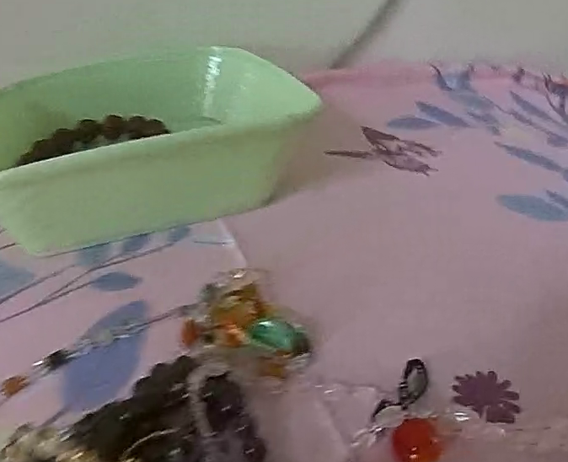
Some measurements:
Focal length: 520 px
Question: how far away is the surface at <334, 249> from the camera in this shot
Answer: 239 millimetres.

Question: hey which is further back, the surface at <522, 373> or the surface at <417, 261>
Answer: The surface at <417, 261>.

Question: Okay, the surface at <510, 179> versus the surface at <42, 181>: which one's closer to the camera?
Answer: The surface at <42, 181>.

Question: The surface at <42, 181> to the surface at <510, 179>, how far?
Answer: 272 millimetres.

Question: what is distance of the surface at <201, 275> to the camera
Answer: 220 millimetres.

